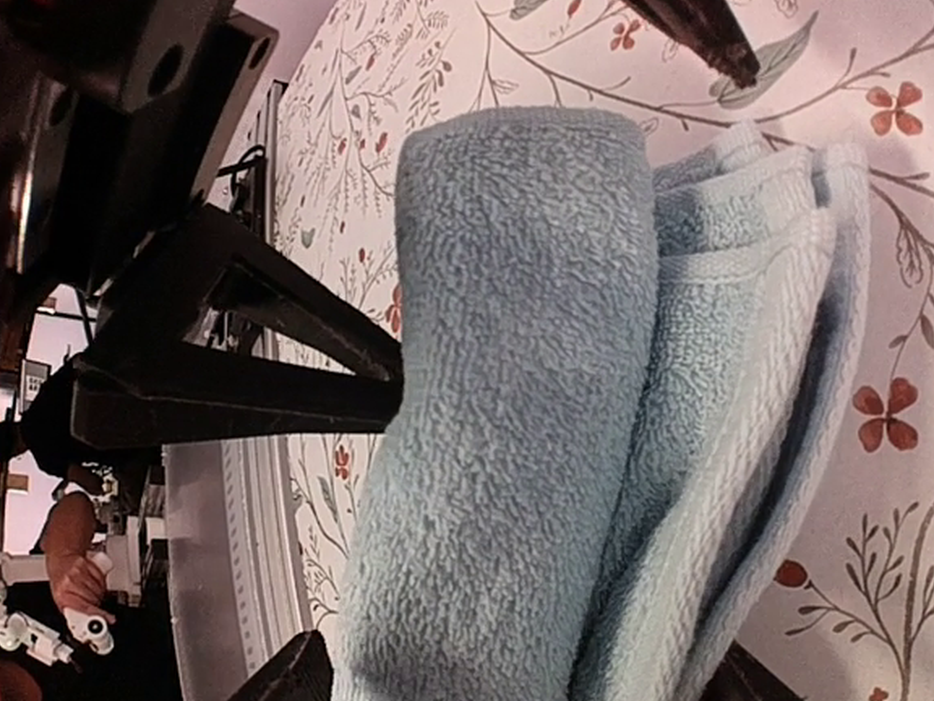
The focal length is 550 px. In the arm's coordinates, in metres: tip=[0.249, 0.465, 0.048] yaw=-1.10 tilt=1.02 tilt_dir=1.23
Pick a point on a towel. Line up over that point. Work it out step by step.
Towel: pixel (529, 240)
Spot straight below the gripper: (504, 653)
Offset right in the picture: about 0.017 m
Offset up in the picture: about 0.072 m
Picture right, in the arm's axes = (cos(yaw), sin(yaw)) = (cos(-1.10), sin(-1.10)) = (0.454, -0.891)
Picture up, in the arm's axes = (-sin(yaw), cos(yaw)) = (0.891, 0.454)
Move = offset right * picture right + offset up * picture up = 0.017 * (0.454, -0.891) + 0.072 * (0.891, 0.454) = (0.072, 0.018) m
New position = tip + move = (0.249, 0.465) + (0.072, 0.018) = (0.321, 0.483) m
Distance to move = sqrt(0.072^2 + 0.018^2) = 0.074 m
Lined up before moving (within 0.02 m)? 0.074 >= 0.02, so no
